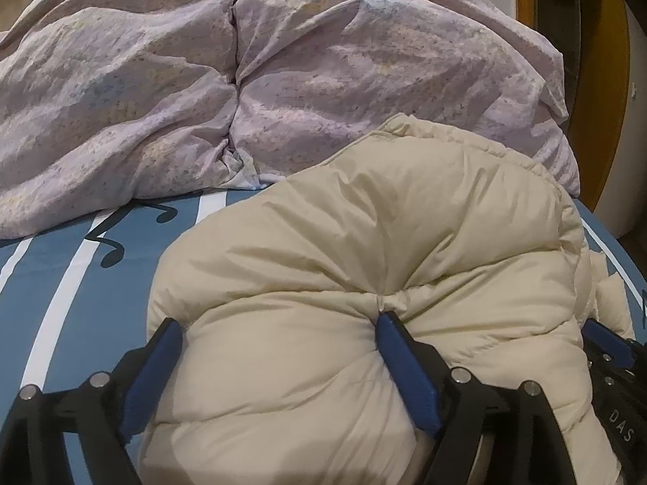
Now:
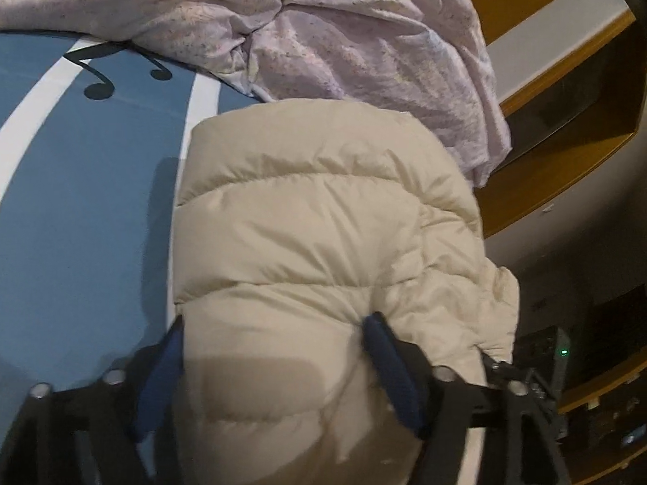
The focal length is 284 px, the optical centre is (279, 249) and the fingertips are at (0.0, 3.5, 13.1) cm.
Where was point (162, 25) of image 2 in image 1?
[143, 176]
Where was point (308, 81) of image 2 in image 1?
[301, 139]
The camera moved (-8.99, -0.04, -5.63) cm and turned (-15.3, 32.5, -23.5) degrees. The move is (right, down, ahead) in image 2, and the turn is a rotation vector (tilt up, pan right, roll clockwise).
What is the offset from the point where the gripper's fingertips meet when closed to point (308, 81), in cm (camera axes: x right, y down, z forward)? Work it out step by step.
Same point in image 1: (301, 139)
Lens distortion: significant, but it mostly cancels in the depth
Without the rotation = (301, 139) rotated by (15.3, -32.5, 23.5) degrees = (197, 12)
Shift in x = 197 − 308 = -111 px
Pixels from centre = 197 − 279 = -82 px
Depth = (focal length × move right − pixels from centre × move ahead) / shift = (284 × (-8.99) − (-82) × (-5.63)) / (-111) = (-2553.16 − 461.66) / (-111) = -3014.82 / (-111) = 27.2 cm
Right of the camera ≈ 3.1 cm
Down from the camera ≈ -18.5 cm
Offset = (right, down, depth) − fingertips = (3.1, -18.5, 27.2) − (0.0, 3.5, 13.1) = (3.1, -22.0, 14.1) cm
If I closed now, would that point be between the fingertips? no
